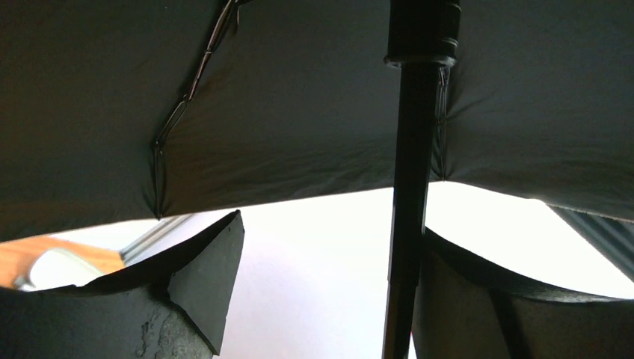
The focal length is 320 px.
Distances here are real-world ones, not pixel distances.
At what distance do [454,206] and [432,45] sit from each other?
0.829m

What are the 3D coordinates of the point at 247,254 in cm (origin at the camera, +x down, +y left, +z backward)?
(19.0, 20.0, -85.2)

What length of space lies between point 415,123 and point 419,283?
0.056m

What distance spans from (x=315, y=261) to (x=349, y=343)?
0.676 ft

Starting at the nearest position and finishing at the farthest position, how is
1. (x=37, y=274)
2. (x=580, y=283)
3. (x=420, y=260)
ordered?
(x=420, y=260) < (x=37, y=274) < (x=580, y=283)

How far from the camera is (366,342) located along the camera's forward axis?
73.8 cm

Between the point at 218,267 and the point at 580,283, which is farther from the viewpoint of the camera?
the point at 580,283

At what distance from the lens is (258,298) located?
0.806 m

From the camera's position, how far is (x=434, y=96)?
0.317ft

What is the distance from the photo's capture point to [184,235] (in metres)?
0.894

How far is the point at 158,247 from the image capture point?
2.908 feet

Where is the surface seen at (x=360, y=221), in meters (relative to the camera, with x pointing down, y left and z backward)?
(0.100, -0.099, -0.848)

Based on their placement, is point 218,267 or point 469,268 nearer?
point 469,268

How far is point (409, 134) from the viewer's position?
0.098 meters

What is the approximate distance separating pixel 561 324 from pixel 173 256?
92mm

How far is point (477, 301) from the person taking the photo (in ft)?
0.244

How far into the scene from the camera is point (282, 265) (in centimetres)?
82.9
